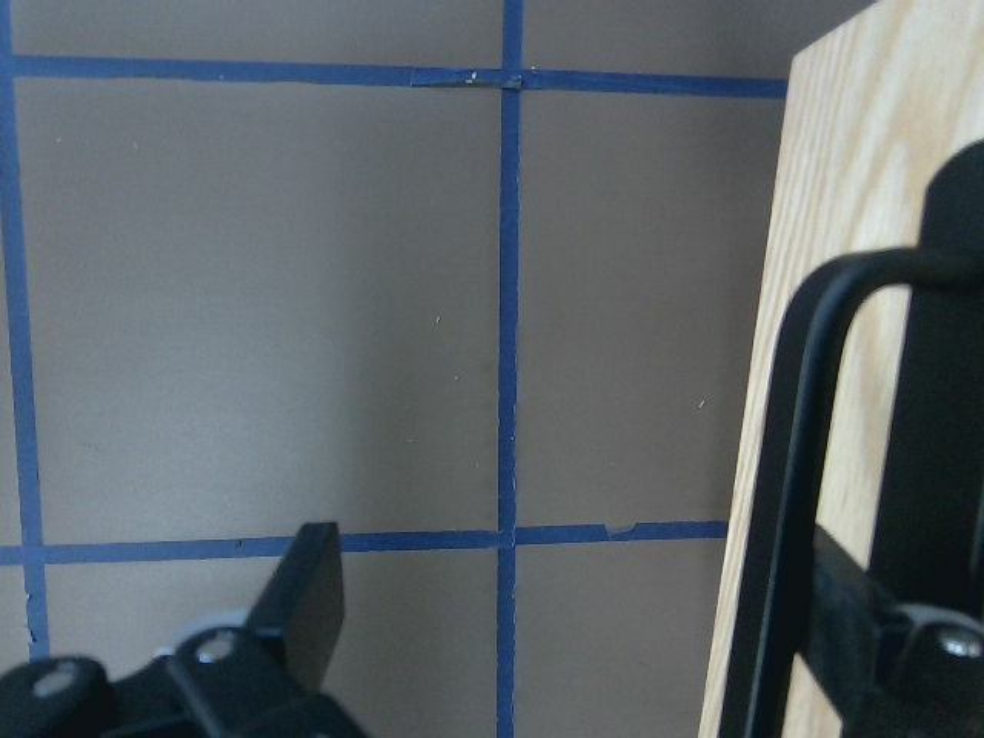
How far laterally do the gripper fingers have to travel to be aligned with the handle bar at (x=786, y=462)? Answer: Best guess: 1.5 in right.
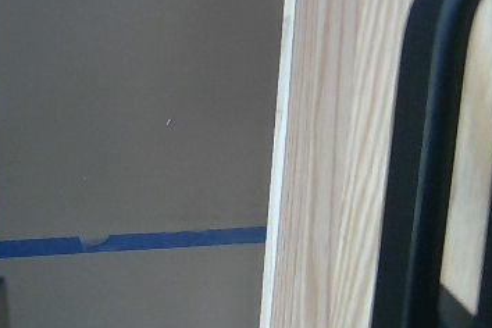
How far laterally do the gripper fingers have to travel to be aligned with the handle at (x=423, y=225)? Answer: Best guess: 1.5 in right.
